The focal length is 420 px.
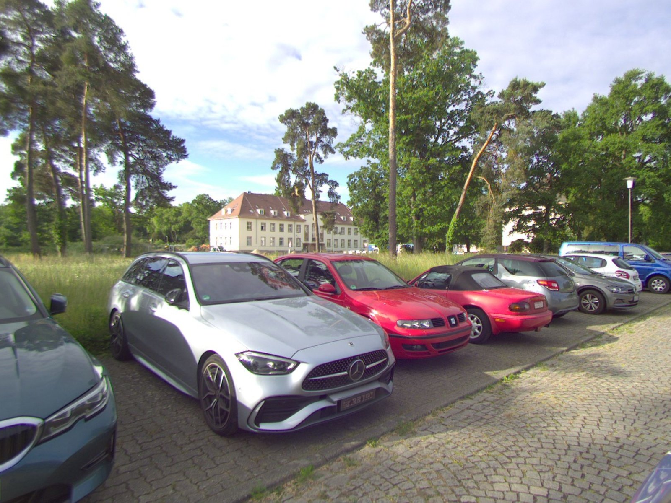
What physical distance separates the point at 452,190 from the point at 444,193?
2486 mm

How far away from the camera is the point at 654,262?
16.1 metres

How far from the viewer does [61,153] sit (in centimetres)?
4754

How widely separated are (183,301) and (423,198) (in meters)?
48.0

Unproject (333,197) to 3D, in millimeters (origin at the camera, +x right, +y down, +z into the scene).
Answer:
(-343, -7574, 60133)

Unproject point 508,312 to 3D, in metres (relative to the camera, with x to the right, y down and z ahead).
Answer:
(2.77, 0.95, 6.59)

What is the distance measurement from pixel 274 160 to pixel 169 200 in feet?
52.0

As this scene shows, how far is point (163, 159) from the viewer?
4562 cm

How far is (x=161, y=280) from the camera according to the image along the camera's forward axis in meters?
4.99

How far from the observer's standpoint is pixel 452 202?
4782cm

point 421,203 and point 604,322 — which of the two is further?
point 421,203

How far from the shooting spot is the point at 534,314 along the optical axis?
664 centimetres

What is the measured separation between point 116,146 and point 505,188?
41.3 meters

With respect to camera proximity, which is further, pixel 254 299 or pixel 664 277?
pixel 664 277

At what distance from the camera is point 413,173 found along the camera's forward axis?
4761 cm

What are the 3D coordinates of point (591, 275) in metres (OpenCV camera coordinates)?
(6.61, 0.60, 10.58)

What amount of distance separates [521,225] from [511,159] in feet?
41.8

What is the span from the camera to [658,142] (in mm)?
54098

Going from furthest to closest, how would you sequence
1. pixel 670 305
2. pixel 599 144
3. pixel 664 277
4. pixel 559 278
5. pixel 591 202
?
pixel 599 144 > pixel 591 202 > pixel 664 277 > pixel 670 305 > pixel 559 278

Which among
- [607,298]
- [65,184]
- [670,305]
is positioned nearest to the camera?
[607,298]

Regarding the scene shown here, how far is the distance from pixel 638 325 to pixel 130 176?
42.4 m

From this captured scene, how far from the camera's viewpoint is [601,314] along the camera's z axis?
33.2 ft

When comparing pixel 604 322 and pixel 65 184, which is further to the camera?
pixel 65 184
